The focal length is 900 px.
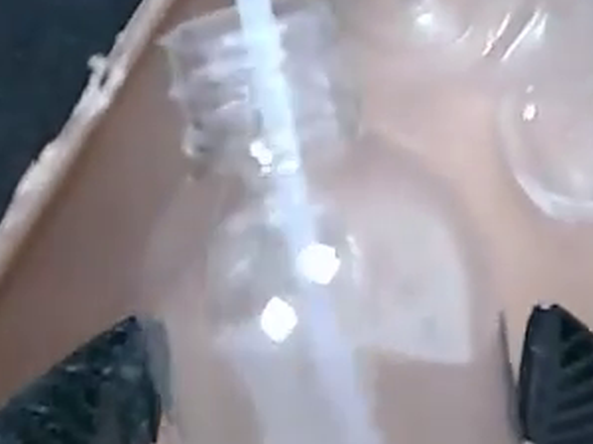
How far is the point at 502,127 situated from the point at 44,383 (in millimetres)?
84

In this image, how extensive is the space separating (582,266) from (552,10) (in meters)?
0.044

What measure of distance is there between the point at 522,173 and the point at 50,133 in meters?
0.077

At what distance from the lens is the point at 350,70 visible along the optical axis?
0.142 m

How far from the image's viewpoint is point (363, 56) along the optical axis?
0.466ft

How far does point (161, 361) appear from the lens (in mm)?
122

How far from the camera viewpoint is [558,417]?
0.355 feet

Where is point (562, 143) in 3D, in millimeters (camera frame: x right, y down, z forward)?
(44, -13, 152)

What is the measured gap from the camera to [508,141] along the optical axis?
150mm

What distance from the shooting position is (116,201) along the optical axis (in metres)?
0.138

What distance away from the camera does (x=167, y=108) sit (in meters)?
0.138

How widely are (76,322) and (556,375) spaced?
71mm

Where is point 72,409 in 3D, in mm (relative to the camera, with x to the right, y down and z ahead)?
(-27, 23, 109)

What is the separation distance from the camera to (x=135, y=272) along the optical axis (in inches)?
5.50

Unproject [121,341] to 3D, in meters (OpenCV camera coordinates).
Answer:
(-0.024, 0.016, 0.121)

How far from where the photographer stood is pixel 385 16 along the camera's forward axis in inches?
5.56
